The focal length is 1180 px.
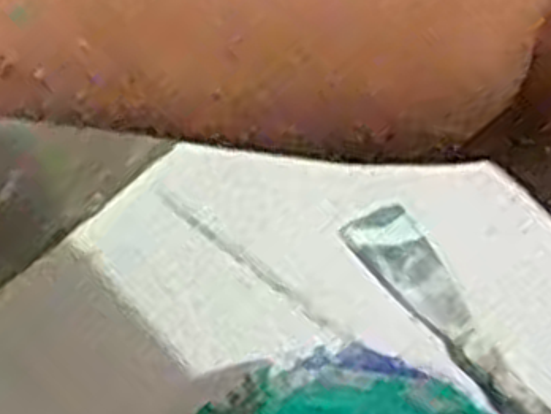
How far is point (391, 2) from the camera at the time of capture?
0.930ft

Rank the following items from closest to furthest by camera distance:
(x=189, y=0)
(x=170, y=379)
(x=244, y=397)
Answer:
(x=189, y=0) → (x=244, y=397) → (x=170, y=379)

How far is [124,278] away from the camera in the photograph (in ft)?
2.488

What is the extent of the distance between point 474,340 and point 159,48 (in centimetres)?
51.1

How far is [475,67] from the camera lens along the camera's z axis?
28.5cm

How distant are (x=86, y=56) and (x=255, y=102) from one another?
0.044 meters

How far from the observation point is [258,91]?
299mm

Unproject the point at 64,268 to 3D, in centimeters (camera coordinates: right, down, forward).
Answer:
(-13.7, 4.0, 75.5)

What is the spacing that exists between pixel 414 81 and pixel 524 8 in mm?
30

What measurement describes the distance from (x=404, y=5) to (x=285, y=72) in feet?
0.107

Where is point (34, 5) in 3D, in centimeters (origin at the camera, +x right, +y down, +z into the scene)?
(-5.8, -4.8, 28.1)

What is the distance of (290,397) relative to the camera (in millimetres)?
671

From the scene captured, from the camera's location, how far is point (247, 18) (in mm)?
285

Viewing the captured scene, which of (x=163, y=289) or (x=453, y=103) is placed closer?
(x=453, y=103)

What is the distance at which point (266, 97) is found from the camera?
30.0 centimetres

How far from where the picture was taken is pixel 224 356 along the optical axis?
0.748m

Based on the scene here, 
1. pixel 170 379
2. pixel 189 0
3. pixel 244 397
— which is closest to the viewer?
pixel 189 0

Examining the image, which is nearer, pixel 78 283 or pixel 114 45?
pixel 114 45

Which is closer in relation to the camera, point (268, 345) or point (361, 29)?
point (361, 29)

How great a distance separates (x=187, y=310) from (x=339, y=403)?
0.129 meters

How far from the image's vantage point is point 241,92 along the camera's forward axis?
11.77 inches

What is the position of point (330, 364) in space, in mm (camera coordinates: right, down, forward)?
(31, 90, 681)

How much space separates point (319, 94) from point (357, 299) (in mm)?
482
